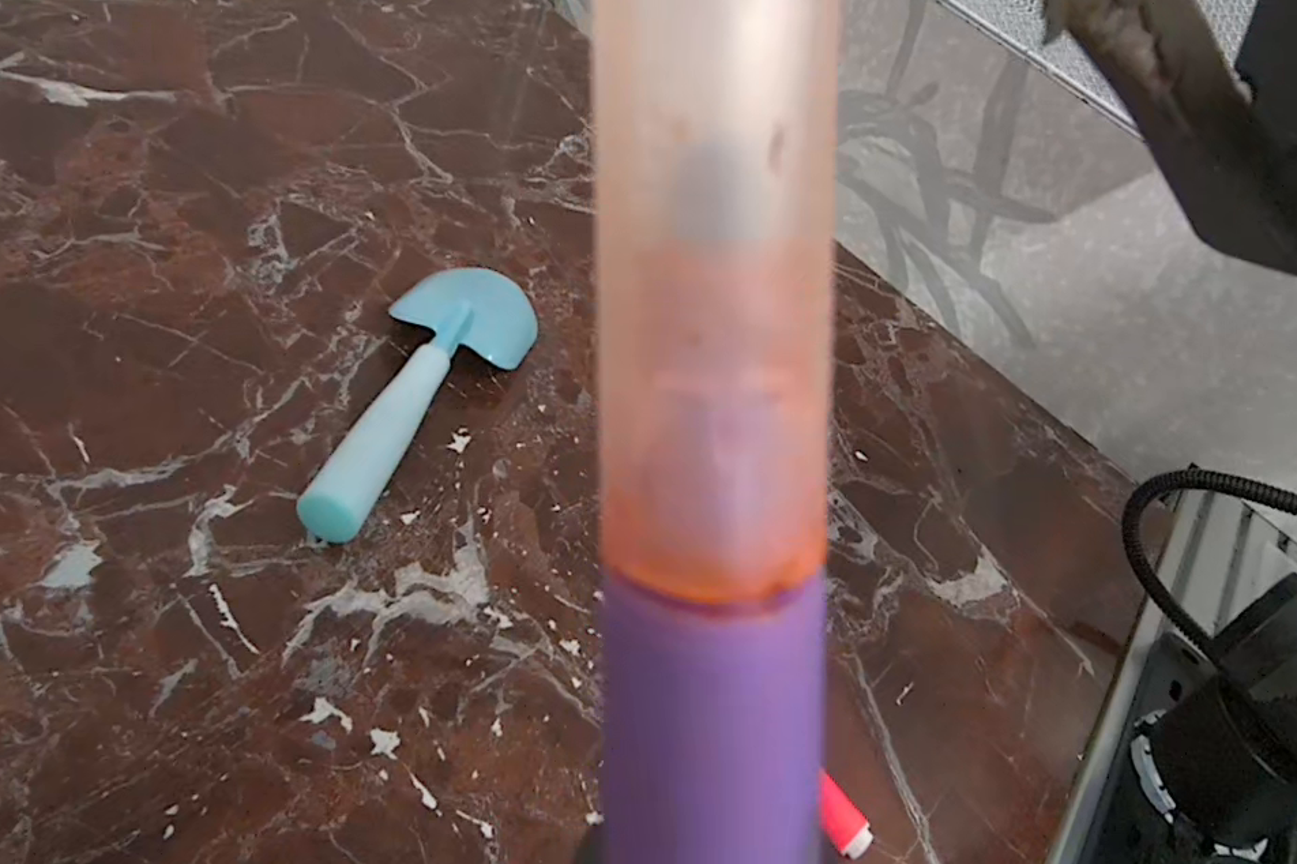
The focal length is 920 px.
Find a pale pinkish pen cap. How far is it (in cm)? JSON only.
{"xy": [713, 2], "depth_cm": 4.9}
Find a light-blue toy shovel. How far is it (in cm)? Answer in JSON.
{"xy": [467, 303], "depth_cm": 48.3}
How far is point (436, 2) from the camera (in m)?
0.76
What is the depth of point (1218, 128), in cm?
12.4
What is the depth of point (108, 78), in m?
0.52
